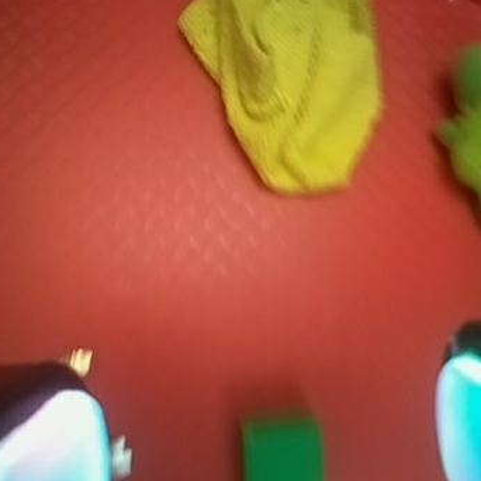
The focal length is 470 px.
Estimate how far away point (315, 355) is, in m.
0.188
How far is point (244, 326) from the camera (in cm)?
18.4
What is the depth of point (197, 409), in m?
0.179
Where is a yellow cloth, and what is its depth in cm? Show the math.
Location: (280, 26)
Endpoints: (191, 44), (374, 34)
Span in the image = sqrt((374 - 191)**2 + (44 - 34)**2) = 183 px
True span ~ 7.7 cm
Depth = focal length * true span / span in the image = 470 * 7.7 / 183 = 19.8 cm
